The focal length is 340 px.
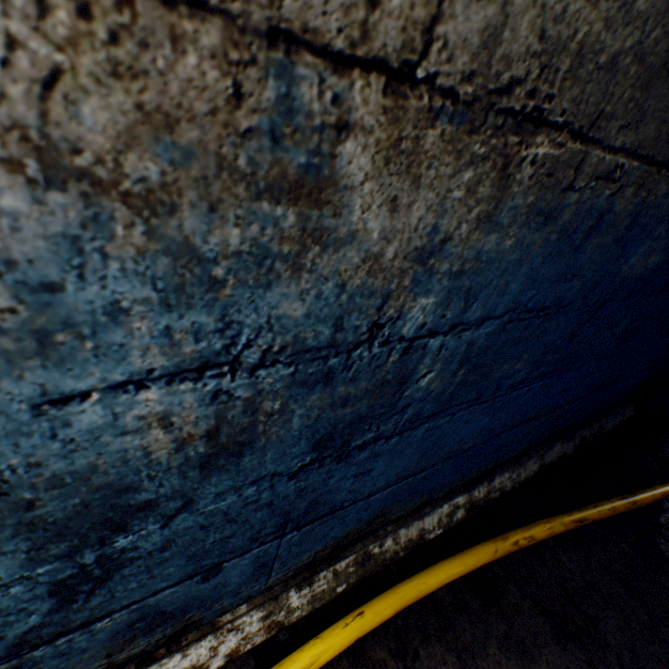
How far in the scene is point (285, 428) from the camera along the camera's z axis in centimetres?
59

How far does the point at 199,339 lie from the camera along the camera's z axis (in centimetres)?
39

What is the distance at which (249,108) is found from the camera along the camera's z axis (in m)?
0.27

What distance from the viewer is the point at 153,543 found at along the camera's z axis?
62 cm

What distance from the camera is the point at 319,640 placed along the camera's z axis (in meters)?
1.18

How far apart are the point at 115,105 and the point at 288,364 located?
0.34 m

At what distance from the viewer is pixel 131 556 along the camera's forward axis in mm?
610

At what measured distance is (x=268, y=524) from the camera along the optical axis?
0.81m

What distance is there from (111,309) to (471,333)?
626mm

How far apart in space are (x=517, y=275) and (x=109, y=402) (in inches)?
26.8

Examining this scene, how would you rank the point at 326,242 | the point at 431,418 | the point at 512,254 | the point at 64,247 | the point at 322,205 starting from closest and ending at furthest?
the point at 64,247, the point at 322,205, the point at 326,242, the point at 512,254, the point at 431,418

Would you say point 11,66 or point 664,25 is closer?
point 11,66

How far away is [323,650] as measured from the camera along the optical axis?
116cm

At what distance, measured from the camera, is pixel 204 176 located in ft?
0.95

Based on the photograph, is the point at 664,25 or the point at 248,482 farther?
the point at 248,482

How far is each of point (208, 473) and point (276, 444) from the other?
12 centimetres

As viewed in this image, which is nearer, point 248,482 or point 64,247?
point 64,247

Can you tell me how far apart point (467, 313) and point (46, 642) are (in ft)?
3.35

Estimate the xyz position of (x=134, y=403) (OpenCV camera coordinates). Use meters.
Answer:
(-0.24, 0.08, 0.40)

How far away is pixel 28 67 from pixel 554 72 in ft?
1.63

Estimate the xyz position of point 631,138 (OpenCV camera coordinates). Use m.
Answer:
(0.47, -0.31, 0.55)

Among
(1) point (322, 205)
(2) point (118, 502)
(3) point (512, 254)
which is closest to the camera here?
(1) point (322, 205)

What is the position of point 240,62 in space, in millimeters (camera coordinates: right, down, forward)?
(-69, -202, 254)
